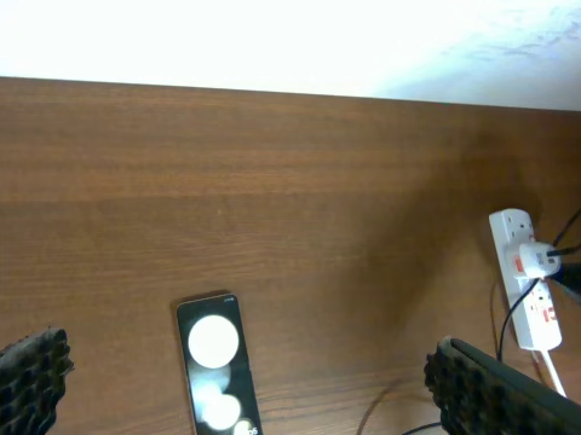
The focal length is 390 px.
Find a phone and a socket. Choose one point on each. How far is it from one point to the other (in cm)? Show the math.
Phone: at (220, 384), depth ≈ 42.5 cm
Socket: at (535, 319), depth ≈ 55.9 cm
Offset in the image plane ≈ 44.0 cm
Depth offset = 55.9 - 42.5 = 13.4 cm
Straight-line distance = sqrt(offset in the image plane^2 + depth offset^2) = sqrt(44.0^2 + 13.4^2) = 46.0 cm
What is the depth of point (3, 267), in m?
0.40
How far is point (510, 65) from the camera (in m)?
0.56
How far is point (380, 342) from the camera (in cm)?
50.3
